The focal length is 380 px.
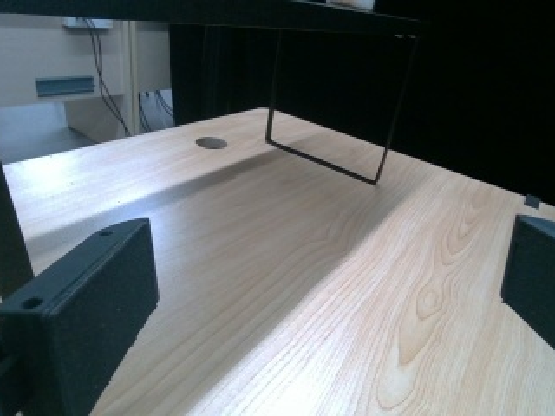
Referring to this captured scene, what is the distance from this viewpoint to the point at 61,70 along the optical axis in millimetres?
1719

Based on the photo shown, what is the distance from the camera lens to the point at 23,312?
56 mm

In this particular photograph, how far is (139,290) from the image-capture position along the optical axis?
0.09 m

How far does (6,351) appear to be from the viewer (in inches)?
2.28

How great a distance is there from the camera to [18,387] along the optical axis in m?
0.06

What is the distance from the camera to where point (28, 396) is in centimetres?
5.9

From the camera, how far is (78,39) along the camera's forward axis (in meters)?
1.72

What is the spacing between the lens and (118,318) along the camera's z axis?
7.7cm

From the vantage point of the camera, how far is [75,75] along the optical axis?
5.829ft
